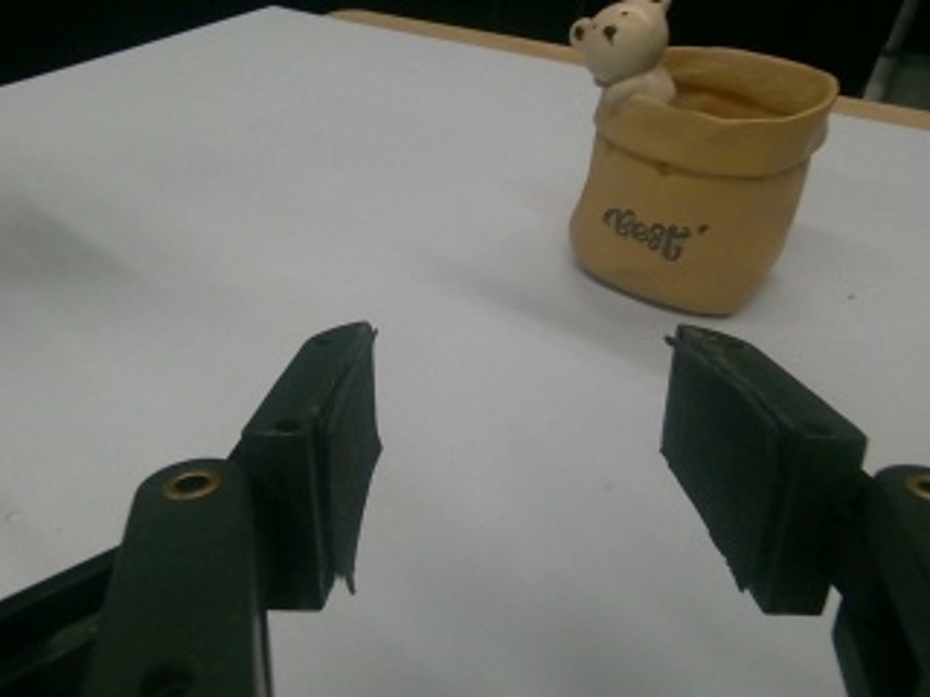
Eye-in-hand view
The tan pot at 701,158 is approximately 0.07 meters in width.
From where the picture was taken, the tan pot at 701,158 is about 0.20 meters away.
